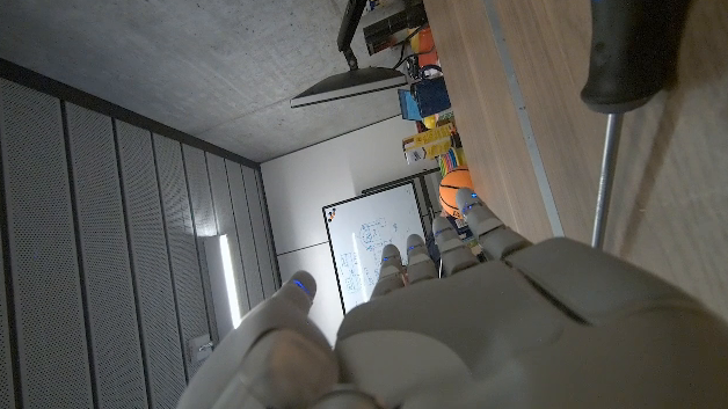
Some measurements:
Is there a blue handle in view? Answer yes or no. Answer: No
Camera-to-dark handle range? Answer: I'd estimate 0.11 m.
